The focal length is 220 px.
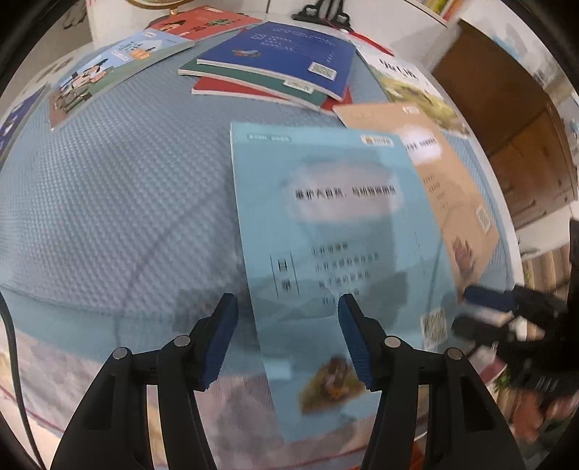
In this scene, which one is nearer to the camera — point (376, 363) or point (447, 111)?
point (376, 363)

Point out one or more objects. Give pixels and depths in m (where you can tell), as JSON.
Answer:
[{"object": "dark blue book", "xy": [278, 58], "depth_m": 0.183}, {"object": "illustrated book", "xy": [108, 79]}, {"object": "white-and-yellow book", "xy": [409, 83], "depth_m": 0.258}, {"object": "red book", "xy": [203, 21]}, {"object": "blue textured table mat", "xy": [108, 202], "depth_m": 0.117}, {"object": "light blue book", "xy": [336, 231], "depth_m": 0.144}]

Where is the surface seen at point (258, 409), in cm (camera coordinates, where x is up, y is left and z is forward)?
(-9.7, 1.7, 10.1)

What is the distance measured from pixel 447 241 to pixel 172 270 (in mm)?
220

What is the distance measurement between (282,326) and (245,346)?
2.4cm

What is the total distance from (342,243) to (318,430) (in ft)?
0.415

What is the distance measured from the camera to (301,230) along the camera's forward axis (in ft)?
0.456

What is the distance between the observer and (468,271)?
162 millimetres

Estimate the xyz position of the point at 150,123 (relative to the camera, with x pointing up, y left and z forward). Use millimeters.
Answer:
(98, 114, 141)

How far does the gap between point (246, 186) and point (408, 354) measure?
0.428 ft

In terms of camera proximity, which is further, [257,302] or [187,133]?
[187,133]

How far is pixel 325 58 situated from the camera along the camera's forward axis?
206 millimetres

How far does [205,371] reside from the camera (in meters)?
0.070

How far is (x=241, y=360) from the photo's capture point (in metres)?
0.109

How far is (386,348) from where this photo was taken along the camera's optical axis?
7.6cm

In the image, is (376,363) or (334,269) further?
(334,269)

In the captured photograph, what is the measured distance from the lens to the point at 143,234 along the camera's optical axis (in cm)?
11.7

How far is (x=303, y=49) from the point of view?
204 mm
